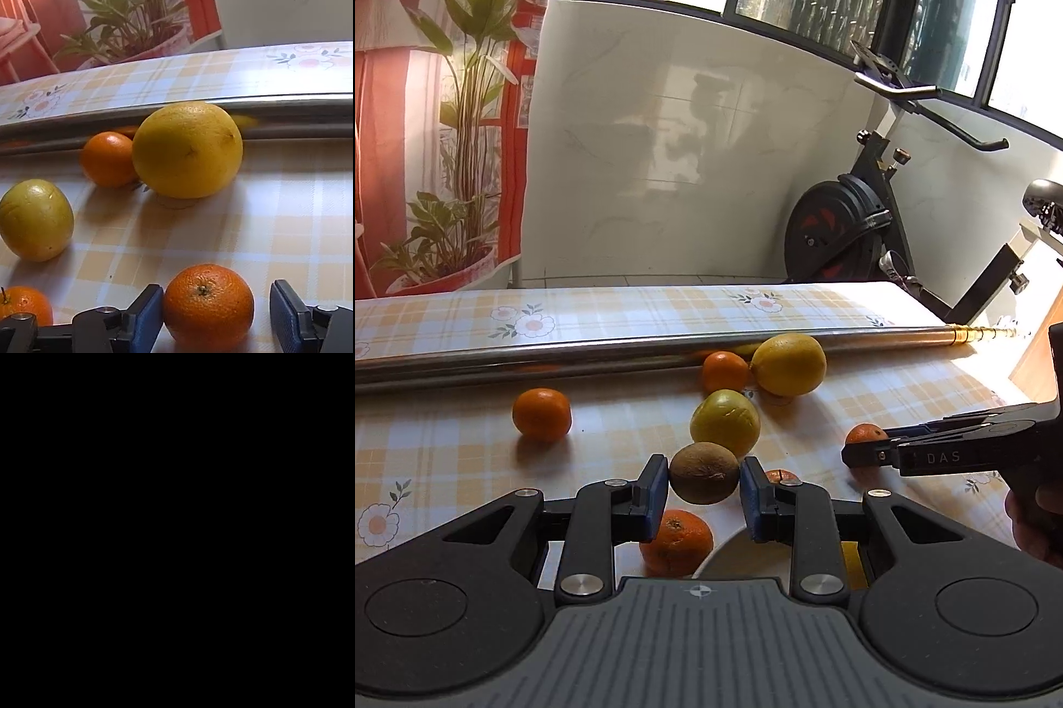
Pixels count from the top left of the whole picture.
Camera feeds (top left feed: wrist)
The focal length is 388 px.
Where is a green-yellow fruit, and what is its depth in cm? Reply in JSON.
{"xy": [34, 218], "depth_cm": 19.3}
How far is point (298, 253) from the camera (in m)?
0.184
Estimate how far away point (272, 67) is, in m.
0.315
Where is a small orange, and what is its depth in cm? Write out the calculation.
Pixel: (108, 158)
Edge pixels: (102, 132), (112, 188)
Span in the image = √((112 − 102)² + (188 − 132)²) = 57 px
True span ≈ 3.6 cm
Distance = focal length × true span / span in the image = 388 × 3.6 / 57 = 24.5 cm
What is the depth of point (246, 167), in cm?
23.3
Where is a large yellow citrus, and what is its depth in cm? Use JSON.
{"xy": [187, 148], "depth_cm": 19.0}
